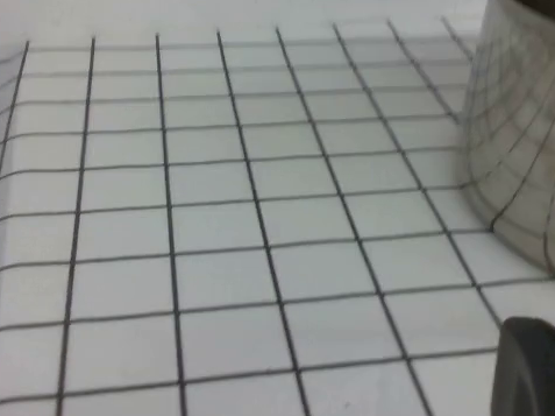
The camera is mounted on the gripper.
What's the distance to point (x=271, y=178) from the camera position, in centimeters? A rough figure will do.
40 cm
I need to know which is nearer the camera, point (x=445, y=72) or point (x=478, y=344).
point (x=478, y=344)
depth check: point (x=69, y=375) beyond point (x=338, y=61)? Reply YES or NO.
NO
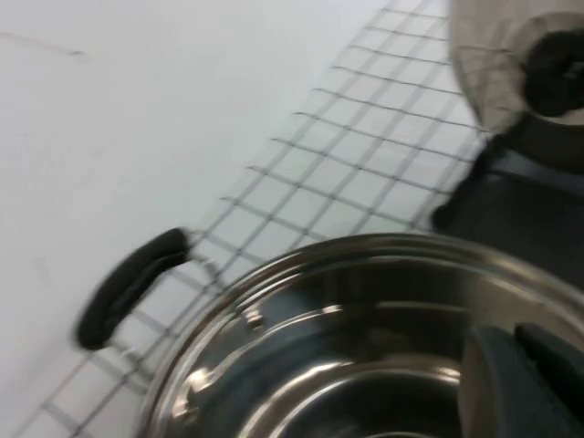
What's the distance to point (x=179, y=256) from the camera position, in centimeters? A rough figure will do.
31 cm
I need to know which is nearer the camera, point (x=104, y=27) or point (x=186, y=299).
point (x=104, y=27)
depth check: point (x=201, y=247) beyond point (x=213, y=374)? Reply YES or NO.
YES
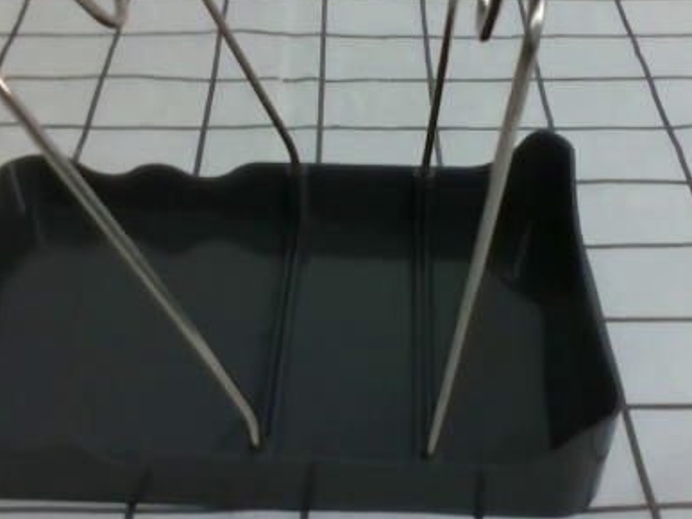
What's the distance to point (x=453, y=299) from the camera position, in centimeters? A rough figure will do.
37 cm
I need to know which is nearer the camera, point (x=222, y=36) or point (x=292, y=510).
point (x=292, y=510)
depth check: point (x=673, y=18) beyond point (x=598, y=188)? Reply YES or NO.
YES
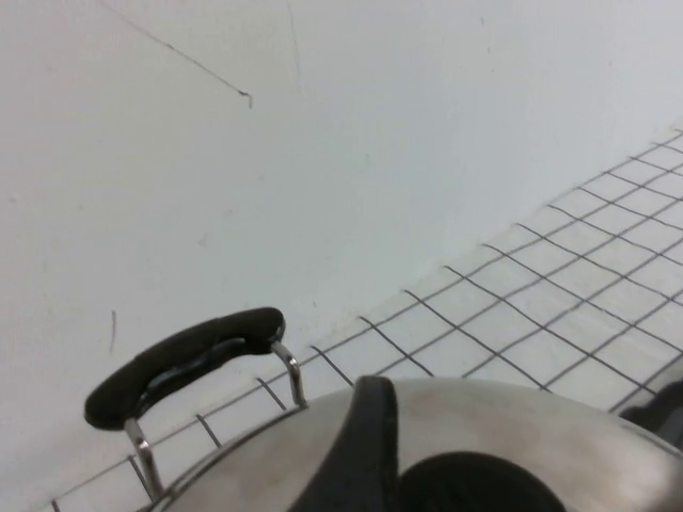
What's the distance to point (x=434, y=233) from the camera position, in centimeters? A rough figure will do.
54 cm
I need to know which is nearer the camera, point (x=418, y=275) or point (x=232, y=376).
point (x=232, y=376)
depth check: point (x=81, y=461) beyond point (x=471, y=341)? Reply YES or NO.
NO
